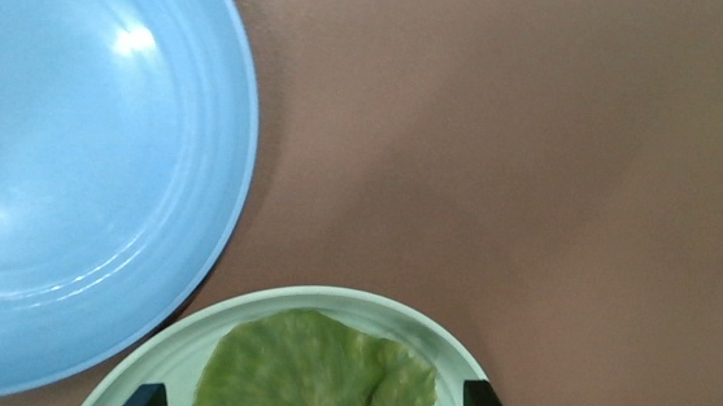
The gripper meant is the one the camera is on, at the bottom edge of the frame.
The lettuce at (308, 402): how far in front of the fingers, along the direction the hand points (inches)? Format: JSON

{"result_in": 1.5}

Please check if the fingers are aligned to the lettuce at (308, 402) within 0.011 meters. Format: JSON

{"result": false}

